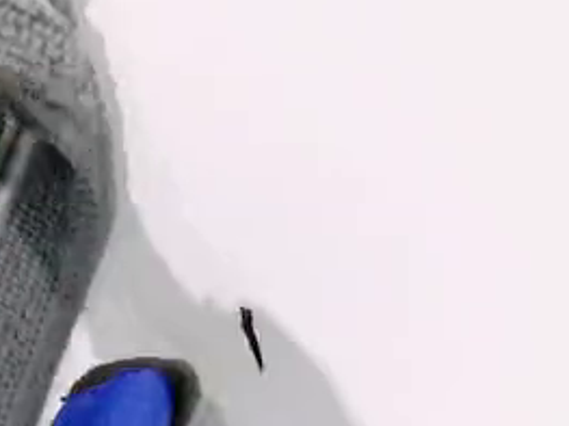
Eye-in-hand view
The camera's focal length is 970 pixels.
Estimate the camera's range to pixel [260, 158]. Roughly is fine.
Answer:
14cm
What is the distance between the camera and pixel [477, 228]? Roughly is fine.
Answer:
12cm
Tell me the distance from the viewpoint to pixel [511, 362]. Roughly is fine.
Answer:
12cm
